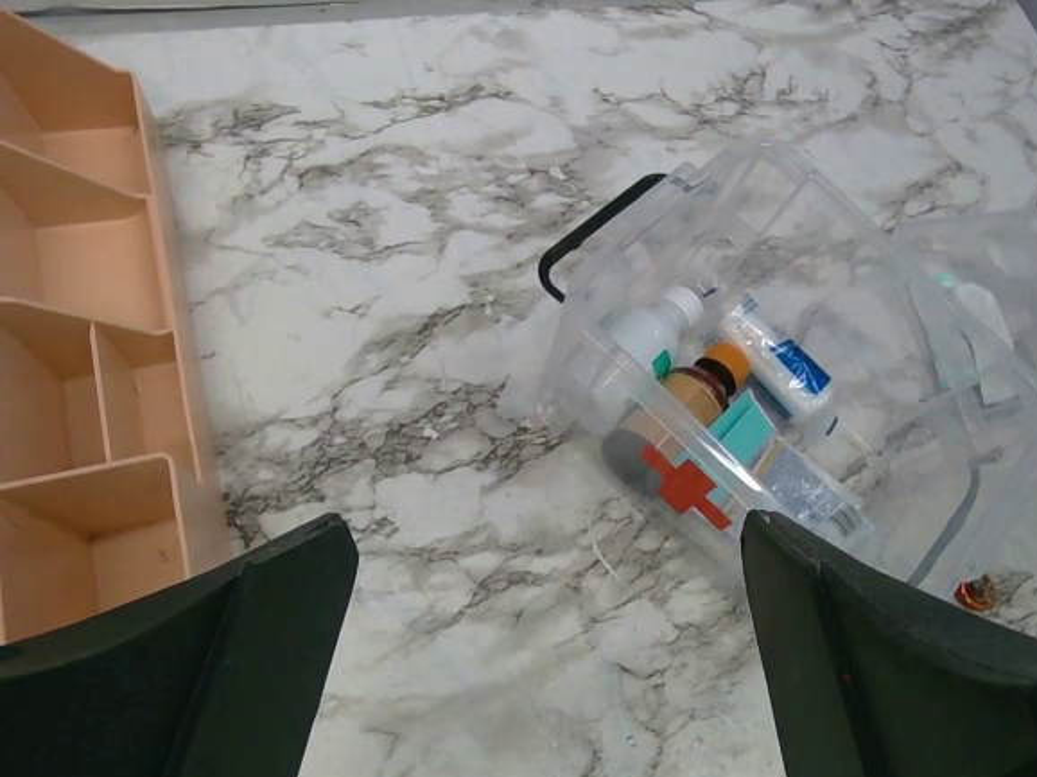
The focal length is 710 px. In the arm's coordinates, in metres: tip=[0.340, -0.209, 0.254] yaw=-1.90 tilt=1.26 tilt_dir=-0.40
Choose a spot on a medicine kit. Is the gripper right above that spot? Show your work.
Medicine kit: pixel (759, 350)
Where the gripper would land: (463, 640)
Offset right in the picture ≈ 0.166 m
Offset up in the picture ≈ 0.168 m
Picture right, in the arm's axes = (cos(yaw), sin(yaw)) = (cos(-1.90), sin(-1.90)) = (-0.323, -0.946)
Picture up, in the arm's axes = (-sin(yaw), cos(yaw)) = (0.946, -0.323)
Move = offset right · picture right + offset up · picture up = 0.166 · (-0.323, -0.946) + 0.168 · (0.946, -0.323) = (0.105, -0.211) m
Target = tip + move = (0.340, -0.209) + (0.105, -0.211) = (0.445, -0.420) m
Distance to move = √(0.105² + (-0.211)²) = 0.236 m
Lined up (within 0.02 m)? 0.236 ≥ 0.02, so no
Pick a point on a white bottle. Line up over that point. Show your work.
White bottle: pixel (648, 332)
Where the gripper would land: (463, 640)
Offset right in the picture ≈ 0.091 m
Offset up in the picture ≈ 0.164 m
Picture right, in the arm's axes = (cos(yaw), sin(yaw)) = (cos(-1.90), sin(-1.90)) = (-0.323, -0.946)
Picture up, in the arm's axes = (-sin(yaw), cos(yaw)) = (0.946, -0.323)
Move = offset right · picture right + offset up · picture up = 0.091 · (-0.323, -0.946) + 0.164 · (0.946, -0.323) = (0.126, -0.139) m
Target = tip + move = (0.340, -0.209) + (0.126, -0.139) = (0.466, -0.348) m
Distance to move = √(0.126² + (-0.139)²) = 0.188 m
Lined up already (within 0.02 m)? 0.188 ≥ 0.02, so no
